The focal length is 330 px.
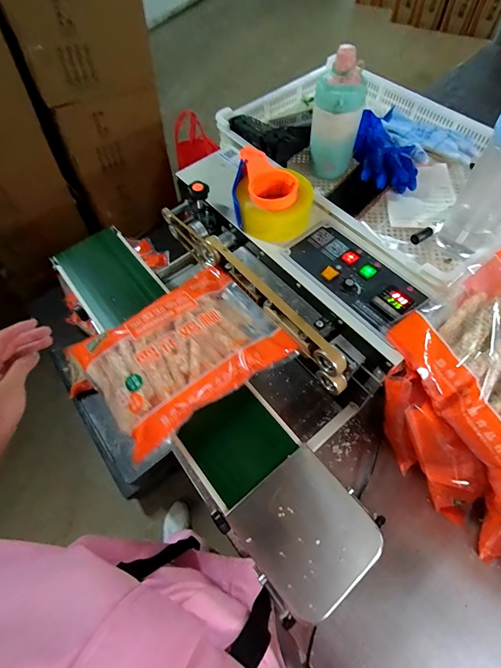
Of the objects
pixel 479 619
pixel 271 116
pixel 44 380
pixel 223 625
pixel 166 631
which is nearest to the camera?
pixel 166 631

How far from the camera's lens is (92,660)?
0.199 metres

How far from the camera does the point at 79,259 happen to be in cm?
70.6

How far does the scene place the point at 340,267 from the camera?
0.519m

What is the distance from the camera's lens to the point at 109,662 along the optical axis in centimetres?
20.0

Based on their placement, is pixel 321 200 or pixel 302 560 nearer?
pixel 302 560

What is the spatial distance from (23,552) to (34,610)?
54mm

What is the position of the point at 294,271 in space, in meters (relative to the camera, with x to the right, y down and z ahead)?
(0.070, -0.100, 0.531)

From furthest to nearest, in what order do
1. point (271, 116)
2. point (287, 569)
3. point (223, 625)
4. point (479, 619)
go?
point (271, 116)
point (479, 619)
point (287, 569)
point (223, 625)

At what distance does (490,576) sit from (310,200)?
666 mm

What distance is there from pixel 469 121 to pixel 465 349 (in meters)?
0.555

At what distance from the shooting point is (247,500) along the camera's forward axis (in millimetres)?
468

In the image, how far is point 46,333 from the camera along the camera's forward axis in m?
0.461

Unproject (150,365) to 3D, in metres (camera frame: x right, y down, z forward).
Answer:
(-0.148, 0.046, 0.492)

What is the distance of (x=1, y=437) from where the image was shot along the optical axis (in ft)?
1.362

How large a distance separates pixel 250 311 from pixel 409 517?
0.452 m

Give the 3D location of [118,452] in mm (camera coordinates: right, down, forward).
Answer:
(-451, 404, 1138)

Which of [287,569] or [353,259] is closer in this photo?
[287,569]

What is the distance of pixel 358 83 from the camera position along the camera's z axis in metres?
0.549

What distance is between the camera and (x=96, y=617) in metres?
0.220

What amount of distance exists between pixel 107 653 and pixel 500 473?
441 millimetres

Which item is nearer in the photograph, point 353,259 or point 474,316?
point 474,316

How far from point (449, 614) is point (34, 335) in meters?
0.729
